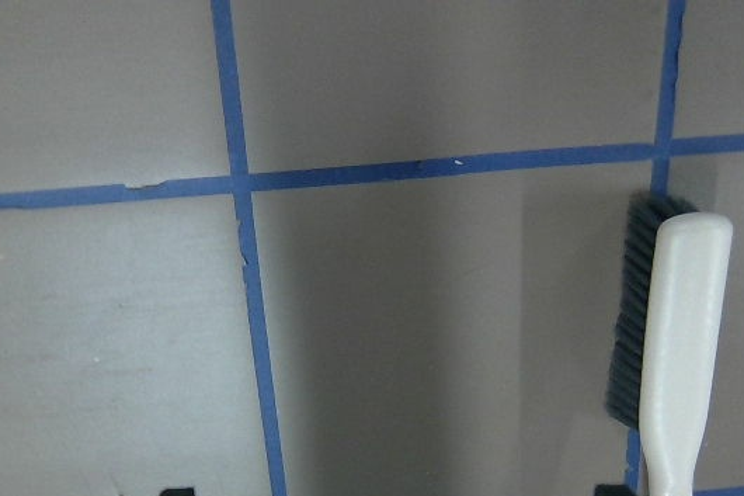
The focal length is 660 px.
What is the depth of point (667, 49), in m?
0.372
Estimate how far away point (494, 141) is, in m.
0.383
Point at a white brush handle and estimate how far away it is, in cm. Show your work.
Location: (691, 260)
Edge pixels: (642, 374), (710, 383)
Size in the image = sqrt((710 - 642)**2 + (383 - 374)**2) = 69 px
Real size ~ 4.0 cm
Depth = focal length * real size / size in the image = 660 * 4.0 / 69 = 38.3 cm
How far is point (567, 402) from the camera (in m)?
0.439
